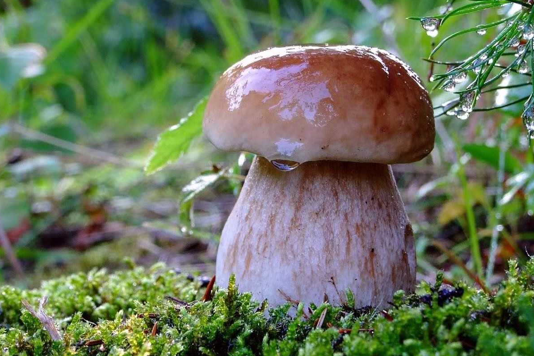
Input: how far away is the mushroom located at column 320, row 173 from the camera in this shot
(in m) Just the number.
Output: 0.304
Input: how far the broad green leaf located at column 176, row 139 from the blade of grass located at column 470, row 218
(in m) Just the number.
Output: 0.142
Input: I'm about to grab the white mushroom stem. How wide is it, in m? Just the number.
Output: 0.073
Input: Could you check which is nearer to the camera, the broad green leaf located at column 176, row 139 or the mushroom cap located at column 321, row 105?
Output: mushroom cap
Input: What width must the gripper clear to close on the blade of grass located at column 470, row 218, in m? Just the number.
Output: 0.004
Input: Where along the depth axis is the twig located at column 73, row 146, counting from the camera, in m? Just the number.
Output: 0.542
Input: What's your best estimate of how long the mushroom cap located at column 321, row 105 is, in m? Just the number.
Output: 0.079
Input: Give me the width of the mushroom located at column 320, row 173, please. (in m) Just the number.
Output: 0.096
